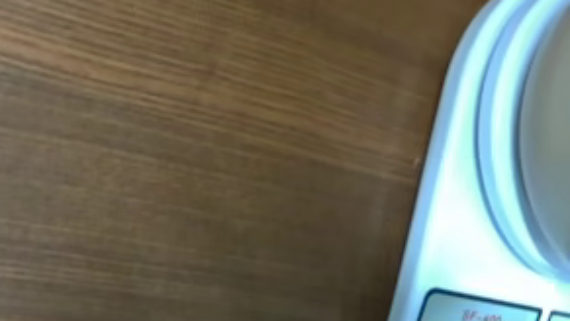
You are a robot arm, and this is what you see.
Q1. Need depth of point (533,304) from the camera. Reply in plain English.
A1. The distance between the camera and point (533,304) comes out to 288 mm.

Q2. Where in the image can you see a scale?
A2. (473,271)

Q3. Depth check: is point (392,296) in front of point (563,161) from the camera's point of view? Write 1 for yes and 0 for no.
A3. 0

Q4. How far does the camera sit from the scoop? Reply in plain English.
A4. I can't answer that: there isn't a scoop in the photo.

